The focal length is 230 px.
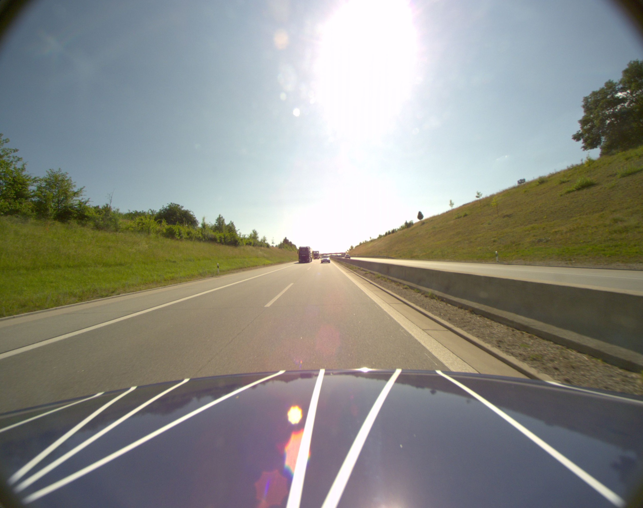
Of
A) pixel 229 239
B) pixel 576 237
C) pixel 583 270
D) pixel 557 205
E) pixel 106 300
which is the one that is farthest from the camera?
pixel 229 239

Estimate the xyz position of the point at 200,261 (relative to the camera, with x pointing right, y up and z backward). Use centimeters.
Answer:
(-1331, -52, -2451)

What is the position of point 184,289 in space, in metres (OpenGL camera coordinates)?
(-7.70, -1.86, -12.62)

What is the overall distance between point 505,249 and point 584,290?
21.4 m

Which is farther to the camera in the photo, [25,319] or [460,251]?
[460,251]

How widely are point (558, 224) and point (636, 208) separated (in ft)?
17.6

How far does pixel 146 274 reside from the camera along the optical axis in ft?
49.8

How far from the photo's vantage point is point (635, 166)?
2612cm

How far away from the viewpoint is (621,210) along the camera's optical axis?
19433 mm

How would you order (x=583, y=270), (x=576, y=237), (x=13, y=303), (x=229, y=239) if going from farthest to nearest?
(x=229, y=239) → (x=576, y=237) → (x=583, y=270) → (x=13, y=303)

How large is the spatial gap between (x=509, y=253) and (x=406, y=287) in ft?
71.2

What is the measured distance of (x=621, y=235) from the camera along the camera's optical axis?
16.2 m

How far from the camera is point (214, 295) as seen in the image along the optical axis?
34.1ft

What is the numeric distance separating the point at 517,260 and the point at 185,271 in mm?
29761

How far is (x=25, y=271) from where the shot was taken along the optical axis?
1018cm

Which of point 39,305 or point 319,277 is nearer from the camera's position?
point 39,305

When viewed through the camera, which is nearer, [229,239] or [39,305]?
[39,305]

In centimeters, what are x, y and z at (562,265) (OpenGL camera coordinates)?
(1696, -62, -1597)

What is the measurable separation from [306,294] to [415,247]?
49870 millimetres

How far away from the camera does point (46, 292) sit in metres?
8.83

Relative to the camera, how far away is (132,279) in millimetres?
13763

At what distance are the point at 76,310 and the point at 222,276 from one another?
12.8 metres

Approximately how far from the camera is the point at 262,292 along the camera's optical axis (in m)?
10.5
